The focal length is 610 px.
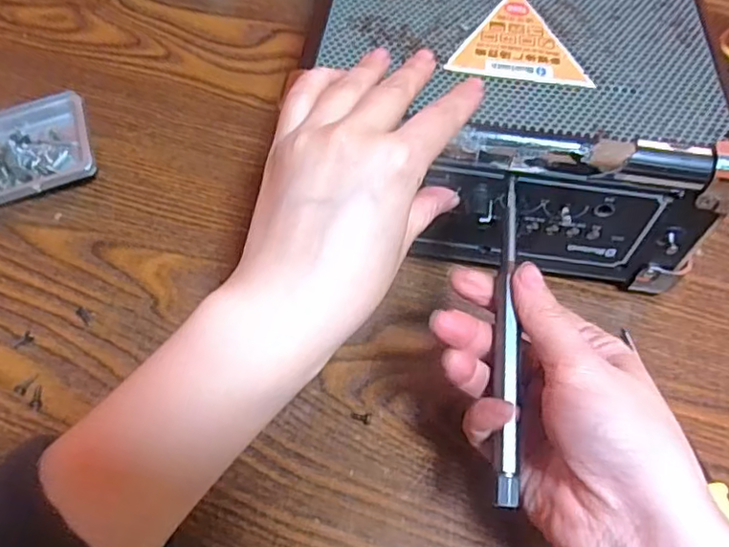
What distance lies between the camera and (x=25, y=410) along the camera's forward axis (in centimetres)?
28.4

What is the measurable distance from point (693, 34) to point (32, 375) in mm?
371

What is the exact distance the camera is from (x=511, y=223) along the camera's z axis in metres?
0.265

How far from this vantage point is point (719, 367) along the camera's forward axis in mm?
319

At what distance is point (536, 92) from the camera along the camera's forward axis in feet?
0.925

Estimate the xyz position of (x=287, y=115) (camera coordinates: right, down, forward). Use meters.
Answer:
(-0.031, -0.064, 0.246)

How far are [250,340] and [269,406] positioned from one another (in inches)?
1.00

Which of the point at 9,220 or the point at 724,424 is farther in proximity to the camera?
the point at 9,220

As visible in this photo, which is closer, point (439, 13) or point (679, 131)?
point (679, 131)

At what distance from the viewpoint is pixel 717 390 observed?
311mm

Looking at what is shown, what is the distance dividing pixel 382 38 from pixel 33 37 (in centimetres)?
27.0

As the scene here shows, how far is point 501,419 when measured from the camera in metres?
0.227

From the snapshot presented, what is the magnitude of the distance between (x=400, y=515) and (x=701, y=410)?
0.530 ft

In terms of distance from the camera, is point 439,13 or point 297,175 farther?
point 439,13

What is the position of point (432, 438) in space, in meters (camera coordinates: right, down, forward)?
(0.032, 0.078, 0.289)

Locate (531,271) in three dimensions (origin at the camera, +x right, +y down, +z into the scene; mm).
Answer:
(68, -1, 250)

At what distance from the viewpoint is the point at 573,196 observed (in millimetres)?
284

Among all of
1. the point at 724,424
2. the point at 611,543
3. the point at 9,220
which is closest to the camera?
the point at 611,543

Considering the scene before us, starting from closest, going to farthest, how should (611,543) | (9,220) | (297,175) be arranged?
(611,543), (297,175), (9,220)

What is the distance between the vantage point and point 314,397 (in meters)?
0.297

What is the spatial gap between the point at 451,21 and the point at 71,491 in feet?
0.871

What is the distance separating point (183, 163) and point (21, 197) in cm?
9.0

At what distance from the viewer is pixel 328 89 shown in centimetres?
25.2
